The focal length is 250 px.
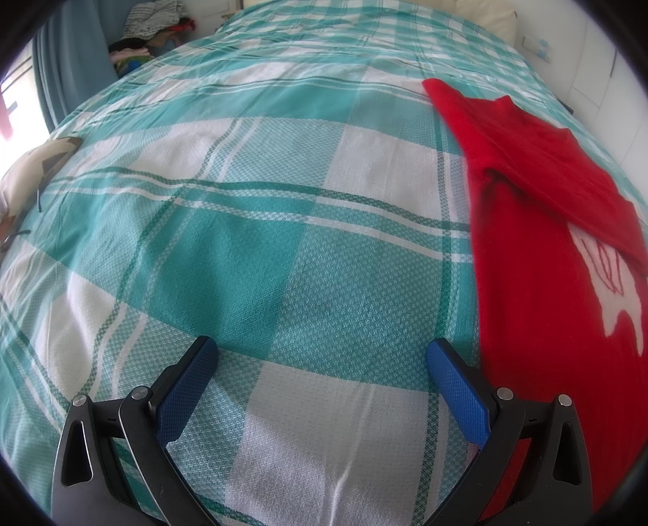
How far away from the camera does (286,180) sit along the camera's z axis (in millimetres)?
142

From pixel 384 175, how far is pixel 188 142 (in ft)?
0.522

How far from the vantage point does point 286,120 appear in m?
0.173

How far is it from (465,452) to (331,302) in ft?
0.289

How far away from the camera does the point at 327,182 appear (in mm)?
141

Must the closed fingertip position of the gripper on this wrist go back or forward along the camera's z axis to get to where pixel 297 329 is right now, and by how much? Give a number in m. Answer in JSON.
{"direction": "back", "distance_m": 0.034}

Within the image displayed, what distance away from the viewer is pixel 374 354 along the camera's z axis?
0.299 feet

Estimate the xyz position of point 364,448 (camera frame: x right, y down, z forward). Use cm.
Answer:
(1.6, 6.4, 7.1)

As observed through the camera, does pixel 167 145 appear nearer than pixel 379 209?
No

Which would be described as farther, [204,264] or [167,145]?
[167,145]

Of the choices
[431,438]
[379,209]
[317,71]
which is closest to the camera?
[431,438]

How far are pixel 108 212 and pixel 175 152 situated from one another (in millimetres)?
73

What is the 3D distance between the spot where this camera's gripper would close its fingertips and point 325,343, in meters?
0.038

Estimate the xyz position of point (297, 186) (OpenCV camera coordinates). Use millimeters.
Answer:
(-13, -48, 139)

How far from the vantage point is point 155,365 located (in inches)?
3.35

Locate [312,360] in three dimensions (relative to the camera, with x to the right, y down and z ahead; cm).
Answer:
(-0.3, 3.4, 8.9)

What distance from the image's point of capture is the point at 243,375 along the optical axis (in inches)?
3.40

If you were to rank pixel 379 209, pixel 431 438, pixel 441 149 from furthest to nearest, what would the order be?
1. pixel 441 149
2. pixel 379 209
3. pixel 431 438

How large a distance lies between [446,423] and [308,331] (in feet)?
0.222

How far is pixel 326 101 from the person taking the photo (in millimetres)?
185

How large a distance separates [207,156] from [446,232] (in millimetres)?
169

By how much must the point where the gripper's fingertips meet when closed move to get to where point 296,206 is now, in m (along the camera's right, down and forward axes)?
(-0.013, -0.068, 0.000)

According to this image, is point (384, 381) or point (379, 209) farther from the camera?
point (379, 209)

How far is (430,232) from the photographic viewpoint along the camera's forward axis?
125mm

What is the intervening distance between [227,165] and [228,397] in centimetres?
14.1

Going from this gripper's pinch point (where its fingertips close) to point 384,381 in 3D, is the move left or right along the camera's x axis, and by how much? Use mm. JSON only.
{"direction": "right", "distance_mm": 24}

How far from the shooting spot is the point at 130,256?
0.372ft
